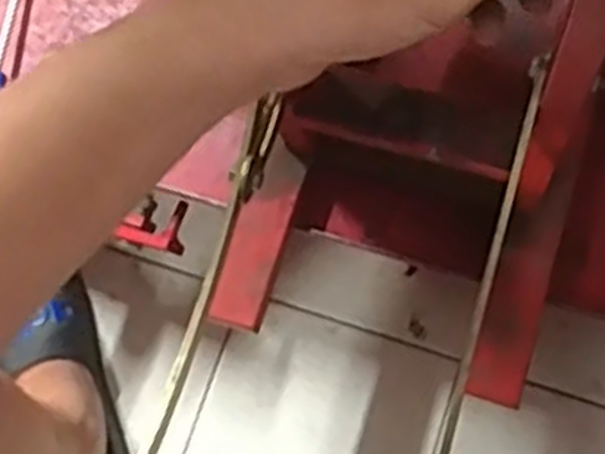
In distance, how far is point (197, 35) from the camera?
28.4cm

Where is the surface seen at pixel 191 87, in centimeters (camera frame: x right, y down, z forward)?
(-3.2, -4.2, 28.8)

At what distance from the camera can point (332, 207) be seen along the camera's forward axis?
2.237 feet

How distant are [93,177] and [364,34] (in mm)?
92

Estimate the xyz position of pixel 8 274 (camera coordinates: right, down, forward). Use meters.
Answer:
(-0.085, 0.013, 0.293)

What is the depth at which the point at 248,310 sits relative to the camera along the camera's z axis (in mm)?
644

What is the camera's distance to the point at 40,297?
12.17 inches

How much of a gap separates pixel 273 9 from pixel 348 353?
1.921ft

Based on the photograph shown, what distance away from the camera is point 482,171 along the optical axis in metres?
0.553

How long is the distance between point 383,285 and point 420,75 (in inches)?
8.72

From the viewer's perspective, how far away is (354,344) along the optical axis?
0.840 metres

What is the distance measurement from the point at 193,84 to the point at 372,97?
12.22 inches

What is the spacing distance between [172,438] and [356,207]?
289 mm

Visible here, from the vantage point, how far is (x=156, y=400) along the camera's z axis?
853 mm

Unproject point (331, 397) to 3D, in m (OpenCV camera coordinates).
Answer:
(0.027, 0.144, 0.834)

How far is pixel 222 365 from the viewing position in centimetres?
84.5

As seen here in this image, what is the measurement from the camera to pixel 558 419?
2.621ft
